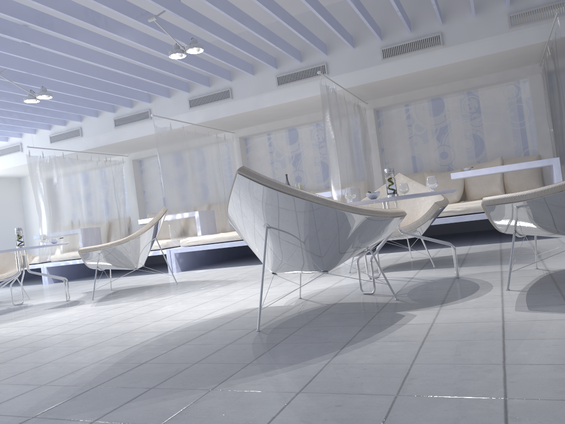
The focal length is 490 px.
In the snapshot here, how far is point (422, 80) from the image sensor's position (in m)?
6.22

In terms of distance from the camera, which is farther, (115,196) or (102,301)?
(115,196)

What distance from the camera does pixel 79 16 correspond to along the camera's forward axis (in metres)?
4.30

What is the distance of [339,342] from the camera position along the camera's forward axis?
1861 mm

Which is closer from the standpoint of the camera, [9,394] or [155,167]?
[9,394]

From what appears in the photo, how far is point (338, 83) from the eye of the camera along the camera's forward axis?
6133 millimetres

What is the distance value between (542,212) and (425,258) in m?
1.94

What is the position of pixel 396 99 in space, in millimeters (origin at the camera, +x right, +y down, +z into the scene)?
(1598, -1567, 6831)

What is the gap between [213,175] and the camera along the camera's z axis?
23.6 feet

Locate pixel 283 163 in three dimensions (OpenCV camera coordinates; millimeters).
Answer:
(13, -768, 7786)

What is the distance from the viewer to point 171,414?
1.34 metres

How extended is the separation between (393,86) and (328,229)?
4.62 metres

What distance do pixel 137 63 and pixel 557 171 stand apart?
19.0ft

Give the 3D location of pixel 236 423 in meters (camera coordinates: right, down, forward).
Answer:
(-0.12, 0.53, 1.23)

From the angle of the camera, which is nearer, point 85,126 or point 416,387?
point 416,387

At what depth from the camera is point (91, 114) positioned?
7.62m

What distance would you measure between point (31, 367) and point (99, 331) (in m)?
0.65

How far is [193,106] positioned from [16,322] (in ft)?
13.8

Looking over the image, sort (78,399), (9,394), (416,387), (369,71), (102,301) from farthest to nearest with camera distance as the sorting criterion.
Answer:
(369,71)
(102,301)
(9,394)
(78,399)
(416,387)

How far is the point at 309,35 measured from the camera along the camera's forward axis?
222 inches

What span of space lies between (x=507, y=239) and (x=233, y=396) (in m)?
4.20

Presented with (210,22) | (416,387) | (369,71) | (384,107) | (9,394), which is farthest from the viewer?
(384,107)

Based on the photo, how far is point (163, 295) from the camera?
156 inches
